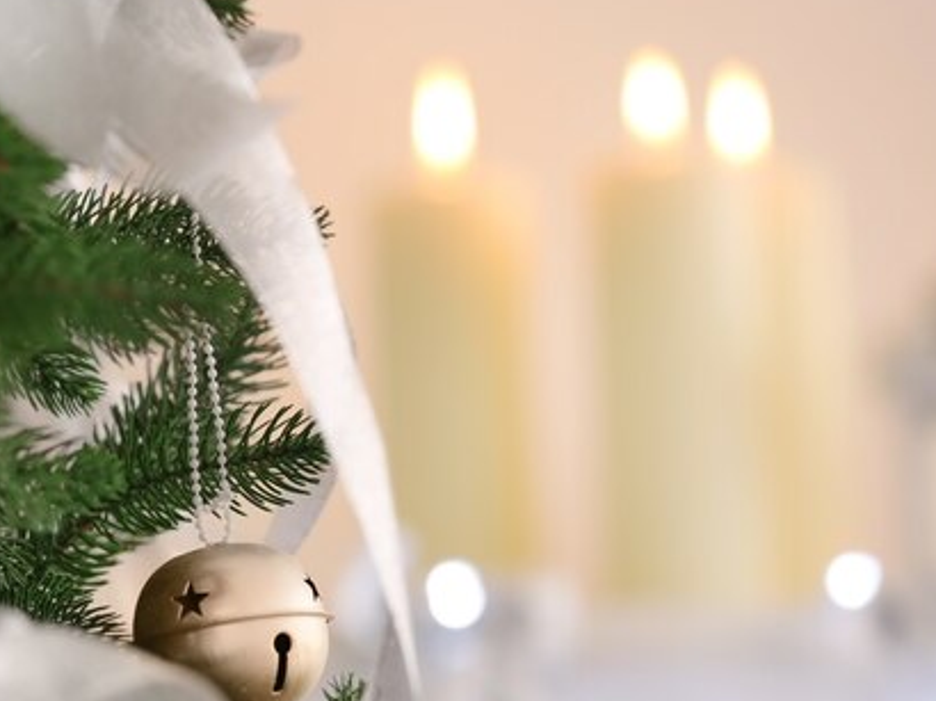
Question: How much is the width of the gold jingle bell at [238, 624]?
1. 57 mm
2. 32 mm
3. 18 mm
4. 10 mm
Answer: 1. 57 mm

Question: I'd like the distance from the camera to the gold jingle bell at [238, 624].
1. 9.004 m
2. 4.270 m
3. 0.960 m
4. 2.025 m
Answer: 3. 0.960 m

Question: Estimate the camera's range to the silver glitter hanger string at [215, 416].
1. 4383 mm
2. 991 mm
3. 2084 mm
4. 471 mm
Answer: 2. 991 mm

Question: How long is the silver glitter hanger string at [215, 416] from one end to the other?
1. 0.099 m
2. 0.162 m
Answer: 1. 0.099 m

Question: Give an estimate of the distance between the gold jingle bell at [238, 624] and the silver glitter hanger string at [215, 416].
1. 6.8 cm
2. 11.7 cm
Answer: 1. 6.8 cm

